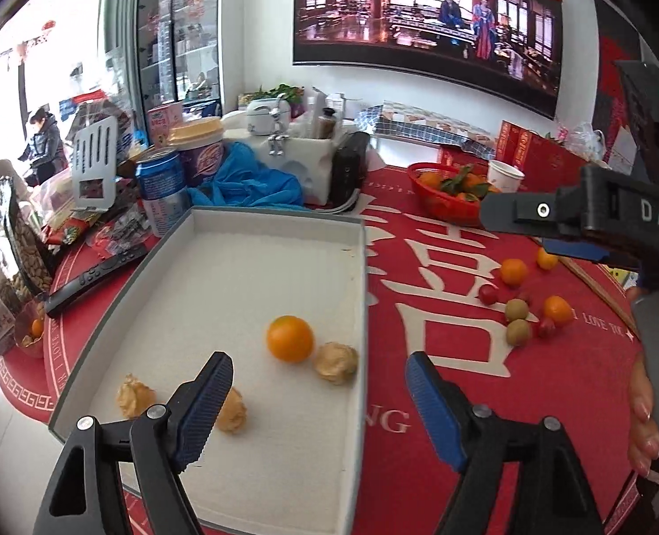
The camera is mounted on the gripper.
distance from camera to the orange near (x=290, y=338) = 0.173 m
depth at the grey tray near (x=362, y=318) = 0.187 m
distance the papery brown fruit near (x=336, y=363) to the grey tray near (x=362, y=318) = 0.037 m
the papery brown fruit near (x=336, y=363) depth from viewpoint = 0.169 m
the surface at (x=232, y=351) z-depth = 0.194 m
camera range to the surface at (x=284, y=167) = 0.352 m
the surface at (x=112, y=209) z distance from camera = 0.324 m
